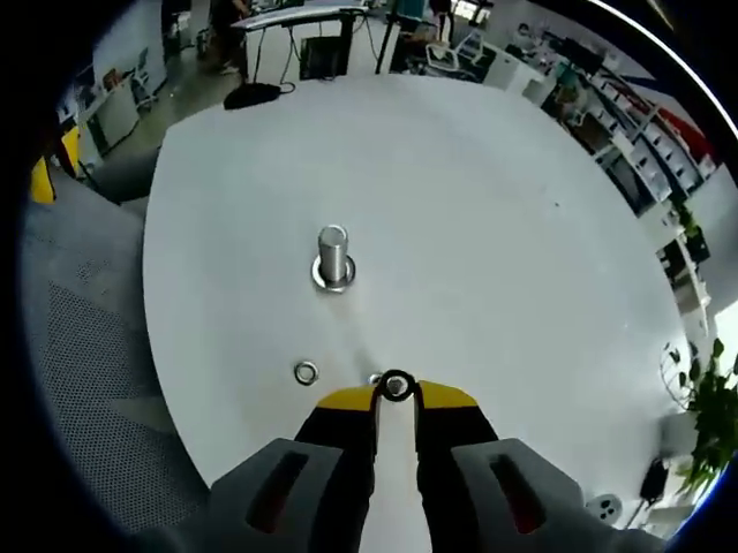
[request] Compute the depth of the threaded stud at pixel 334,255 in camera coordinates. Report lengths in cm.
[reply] 15.7 cm
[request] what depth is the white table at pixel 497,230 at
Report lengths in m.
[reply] 0.276 m
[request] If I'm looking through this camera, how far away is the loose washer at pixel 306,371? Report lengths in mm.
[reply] 173 mm
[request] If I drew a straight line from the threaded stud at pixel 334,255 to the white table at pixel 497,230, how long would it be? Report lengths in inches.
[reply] 8.3 in
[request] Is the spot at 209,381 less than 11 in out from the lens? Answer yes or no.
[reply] Yes
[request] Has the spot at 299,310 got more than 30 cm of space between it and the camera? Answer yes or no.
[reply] No
